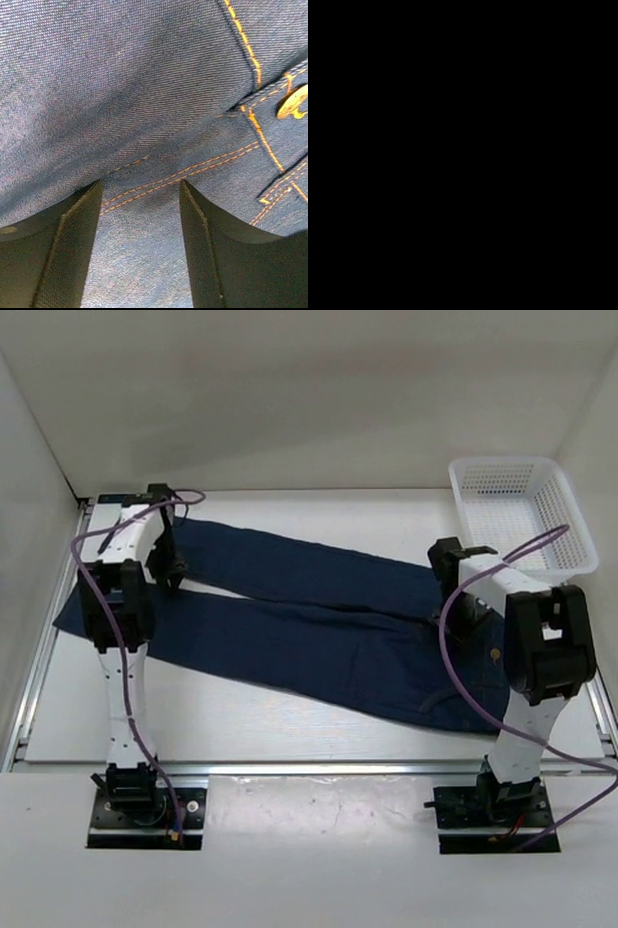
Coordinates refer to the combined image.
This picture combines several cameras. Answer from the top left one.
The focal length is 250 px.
Query: Please say if the brass button at [294, 102] is on the left or right of the tool.
Result: Right
Query: Tool tip moves 10 mm along its heading. Still short of the brass button at [294, 102] afterwards?
Result: Yes
Query: How far forward until the jaws are level with the denim at [106, 84]?
Result: 16 mm
Query: What lateral offset separates the denim at [106, 84] from the gripper's fingertips?
Result: 14 mm to the left
